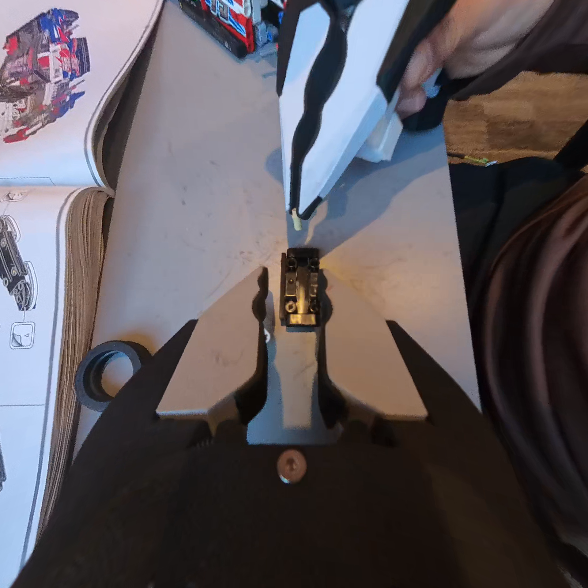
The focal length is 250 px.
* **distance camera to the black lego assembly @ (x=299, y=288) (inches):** 6.5
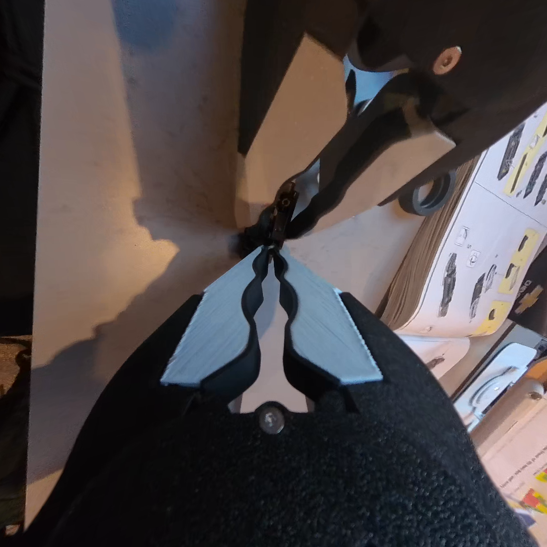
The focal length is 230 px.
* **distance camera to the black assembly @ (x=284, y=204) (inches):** 5.7
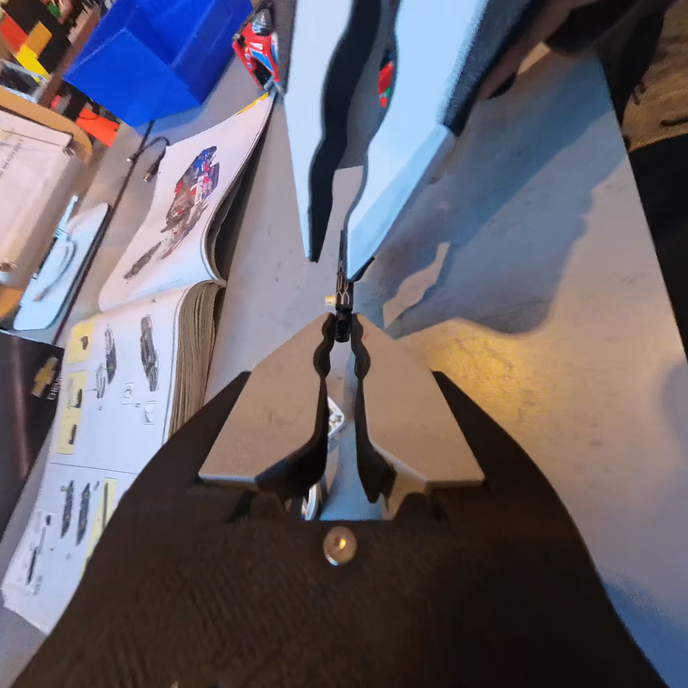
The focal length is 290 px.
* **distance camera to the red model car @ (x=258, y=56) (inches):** 11.3
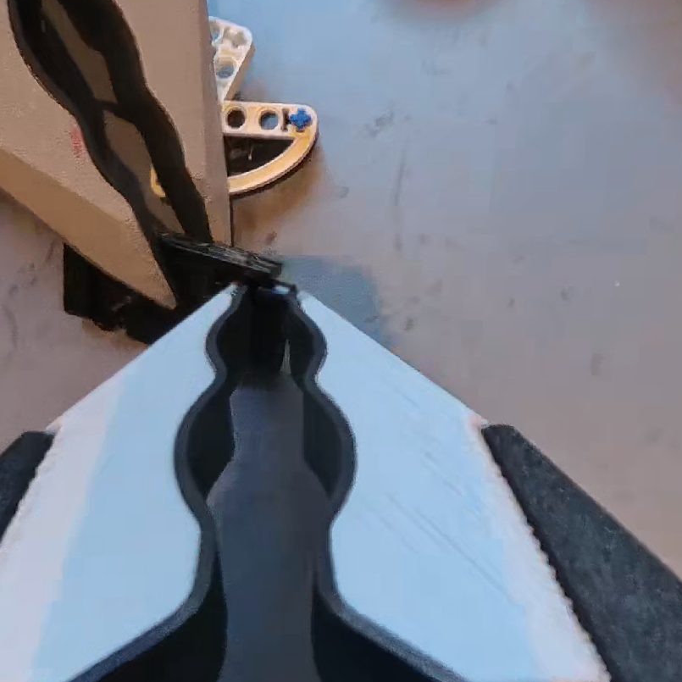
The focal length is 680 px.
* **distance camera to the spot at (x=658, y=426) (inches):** 6.2
